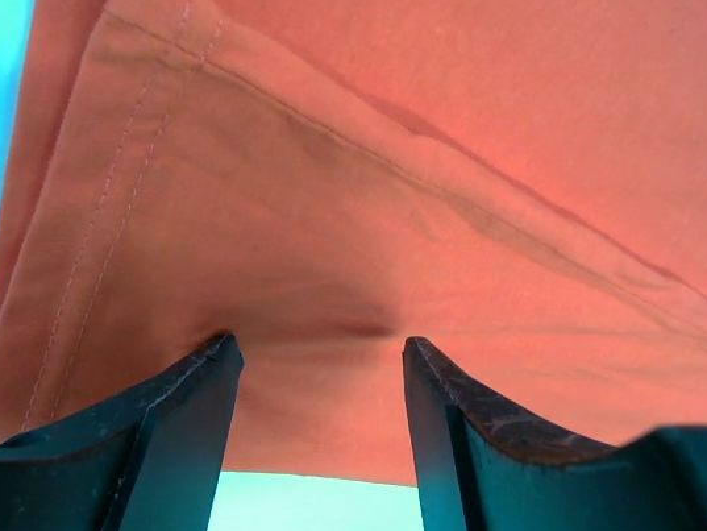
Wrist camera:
the spot at pixel column 270, row 431 depth: 16.8 centimetres
the spot at pixel column 378, row 4 depth: 12.0 centimetres
the spot at pixel column 547, row 438 depth: 7.5 centimetres
the spot at pixel column 128, row 12 depth: 10.3 centimetres
the spot at pixel column 46, row 41 depth: 10.1 centimetres
the spot at pixel column 379, row 219 depth: 14.4 centimetres
the spot at pixel column 285, row 294 depth value: 14.7 centimetres
spatial distance the spot at pixel column 270, row 431 to the spot at pixel column 128, row 12: 12.5 centimetres
